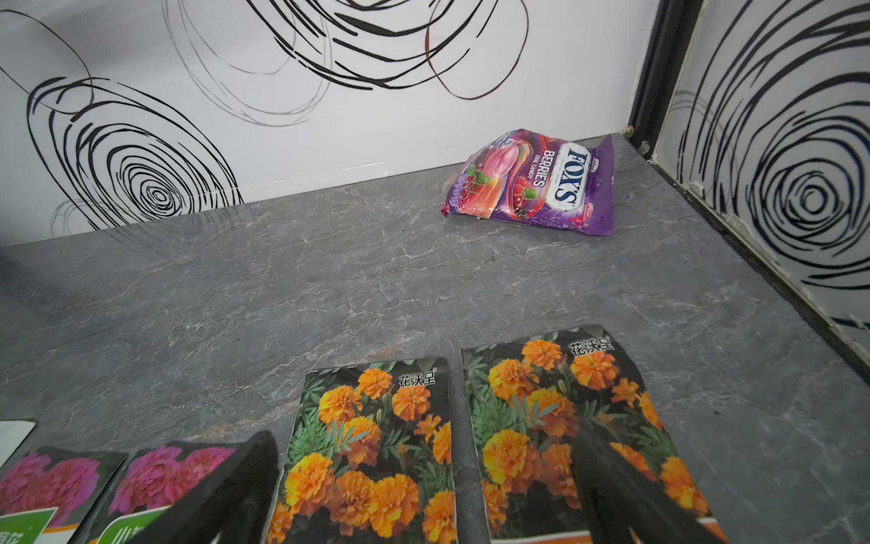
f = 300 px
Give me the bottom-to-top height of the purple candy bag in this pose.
40mm.
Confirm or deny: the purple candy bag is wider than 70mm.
Yes.
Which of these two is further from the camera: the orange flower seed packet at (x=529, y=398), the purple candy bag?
The purple candy bag.
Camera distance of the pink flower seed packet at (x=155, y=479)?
206mm.
